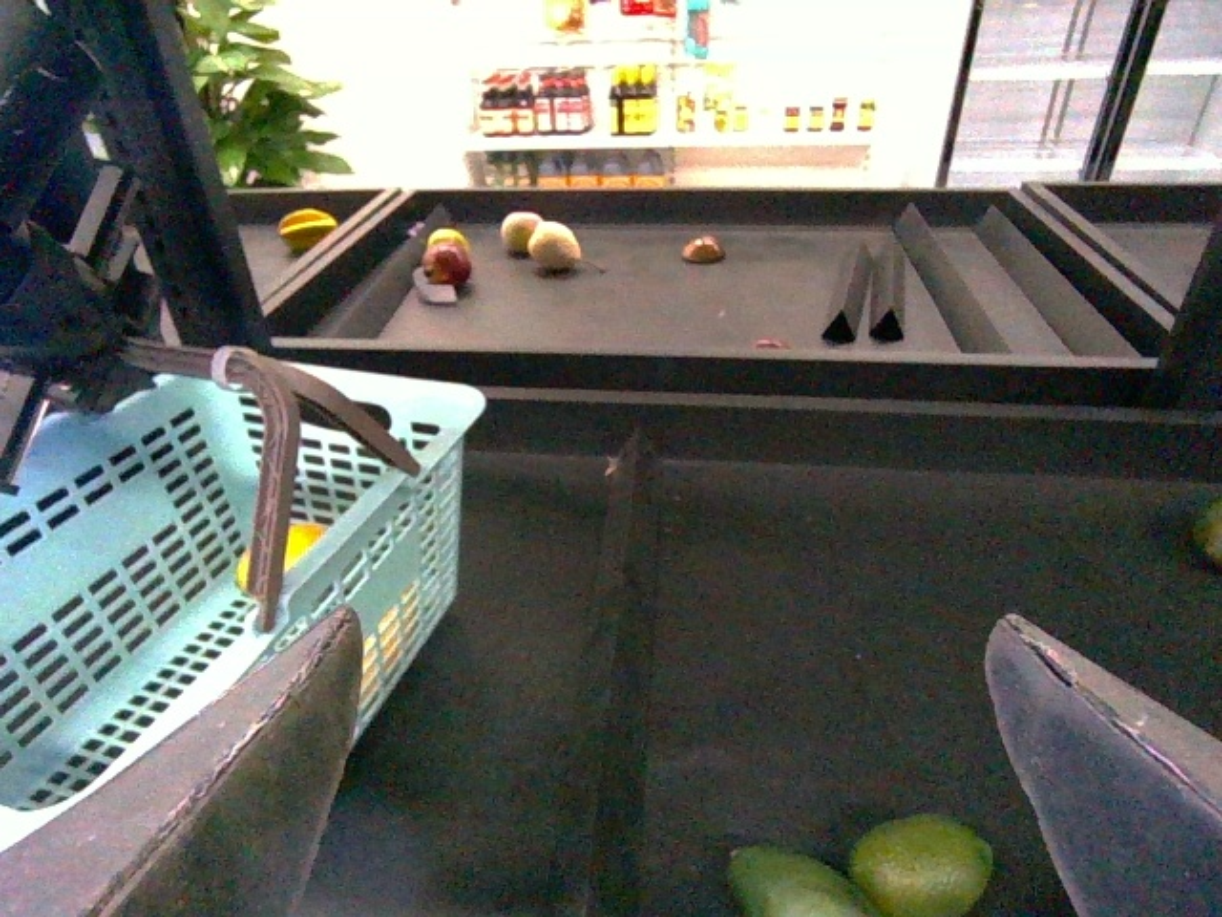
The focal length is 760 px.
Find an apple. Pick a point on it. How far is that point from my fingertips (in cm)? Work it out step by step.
Where the fingertips would meet: pixel (671, 638), depth ≈ 10.0 cm
Apple: pixel (447, 262), depth ≈ 136.5 cm
Ahead = object depth - fingertip depth = 136.5 - 10.0 = 126.5 cm
Right of the fingertips ≈ -30.3 cm
Down from the fingertips ≈ -39.1 cm
Straight-line distance = √(ahead² + right² + down²) = √(126.5² + (-30.3)² + (-39.1)²) = 135.8 cm
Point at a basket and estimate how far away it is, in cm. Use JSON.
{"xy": [128, 631], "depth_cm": 58.4}
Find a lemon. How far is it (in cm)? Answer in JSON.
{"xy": [923, 864], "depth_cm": 41.6}
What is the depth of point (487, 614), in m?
0.640
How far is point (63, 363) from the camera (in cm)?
35.7
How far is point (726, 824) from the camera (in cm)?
49.2
